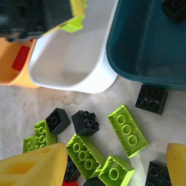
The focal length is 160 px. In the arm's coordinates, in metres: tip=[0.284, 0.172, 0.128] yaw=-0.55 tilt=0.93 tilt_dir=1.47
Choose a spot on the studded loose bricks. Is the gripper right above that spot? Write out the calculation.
Studded loose bricks: at (128, 130)
Going straight down, the gripper lands at: (166, 150)
Gap right in the image ≈ -0.045 m
Gap up in the image ≈ 0.026 m
Image right, in the arm's axes = (cos(yaw), sin(yaw)) = (cos(-0.55), sin(-0.55)) = (0.853, -0.523)
Image up, in the arm's axes = (-sin(yaw), cos(yaw)) = (0.523, 0.853)
Move = gap right × image right + gap up × image up = -0.045 × (0.853, -0.523) + 0.026 × (0.523, 0.853) = (-0.025, 0.046) m
Goal = tip + move = (0.284, 0.172) + (-0.025, 0.046) = (0.259, 0.218) m
Length of the move = √((-0.025)² + 0.046²) = 0.052 m
Lined up (within 0.02 m)? 0.052 ≥ 0.02, so no
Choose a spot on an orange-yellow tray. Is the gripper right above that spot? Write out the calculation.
Orange-yellow tray: at (1, 74)
Going straight down, the gripper lands at: (166, 150)
Gap right in the image ≈ -0.356 m
Gap up in the image ≈ 0.173 m
Image right, in the arm's axes = (cos(yaw), sin(yaw)) = (cos(-0.55), sin(-0.55)) = (0.853, -0.523)
Image up, in the arm's axes = (-sin(yaw), cos(yaw)) = (0.523, 0.853)
Move = gap right × image right + gap up × image up = -0.356 × (0.853, -0.523) + 0.173 × (0.523, 0.853) = (-0.213, 0.334) m
Goal = tip + move = (0.284, 0.172) + (-0.213, 0.334) = (0.071, 0.506) m
Length of the move = √((-0.213)² + 0.334²) = 0.396 m
Lined up (within 0.02 m)? 0.396 ≥ 0.02, so no
